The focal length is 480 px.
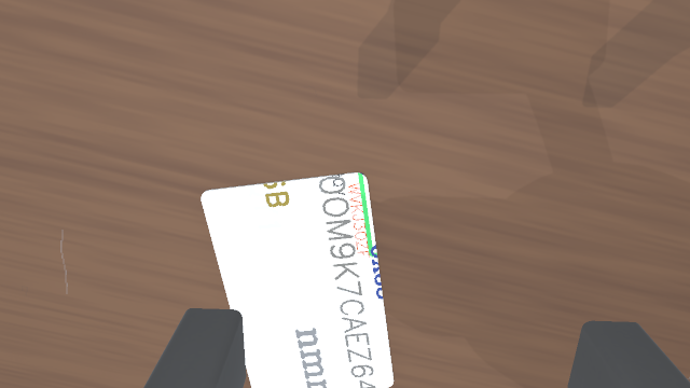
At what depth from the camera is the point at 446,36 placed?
13.5cm

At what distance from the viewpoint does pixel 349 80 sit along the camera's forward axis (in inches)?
5.54

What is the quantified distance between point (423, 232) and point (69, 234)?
119mm

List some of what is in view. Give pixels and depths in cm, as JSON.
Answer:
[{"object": "card", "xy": [303, 280], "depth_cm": 16.6}]

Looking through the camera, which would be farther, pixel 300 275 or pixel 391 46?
pixel 300 275

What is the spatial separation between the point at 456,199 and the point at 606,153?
1.82 inches

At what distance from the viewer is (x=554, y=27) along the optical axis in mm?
133

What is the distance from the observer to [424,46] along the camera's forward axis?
13.6 cm

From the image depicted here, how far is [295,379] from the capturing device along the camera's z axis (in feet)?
0.597

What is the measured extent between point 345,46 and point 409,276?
3.06 inches

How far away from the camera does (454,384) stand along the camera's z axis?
0.180 metres

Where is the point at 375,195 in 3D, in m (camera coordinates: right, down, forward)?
(0.010, 0.001, 0.154)

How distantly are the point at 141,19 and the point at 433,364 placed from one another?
0.490 ft

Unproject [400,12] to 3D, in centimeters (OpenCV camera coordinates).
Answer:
(1.5, -5.0, 13.3)

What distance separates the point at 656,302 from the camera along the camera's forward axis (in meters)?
0.164

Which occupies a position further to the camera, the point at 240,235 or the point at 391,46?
the point at 240,235

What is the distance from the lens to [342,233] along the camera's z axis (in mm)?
158
